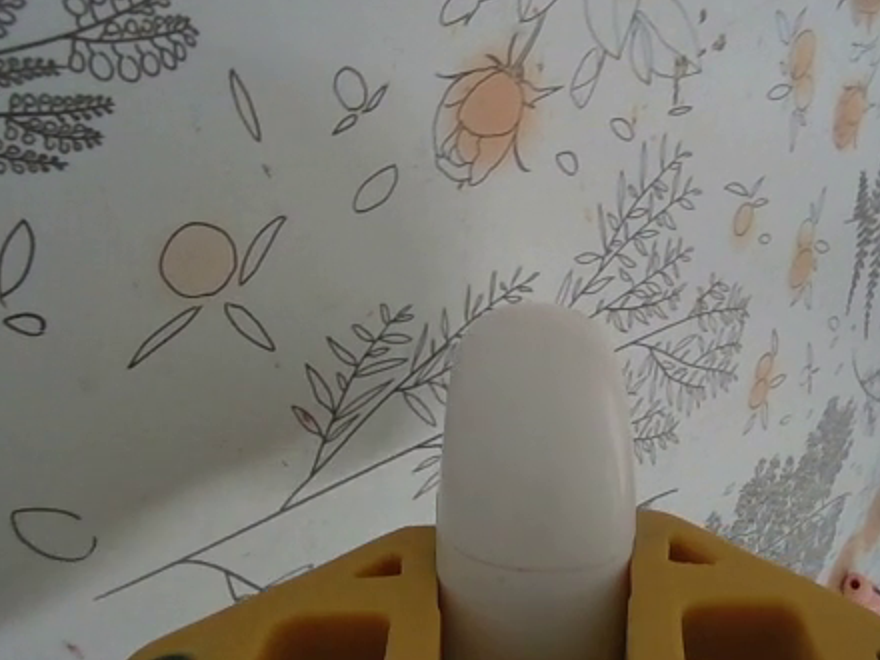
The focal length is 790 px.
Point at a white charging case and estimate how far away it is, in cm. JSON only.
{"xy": [531, 471], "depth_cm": 7.6}
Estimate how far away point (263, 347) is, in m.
0.10
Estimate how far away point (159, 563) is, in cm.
9.7
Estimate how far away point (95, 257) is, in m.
0.08
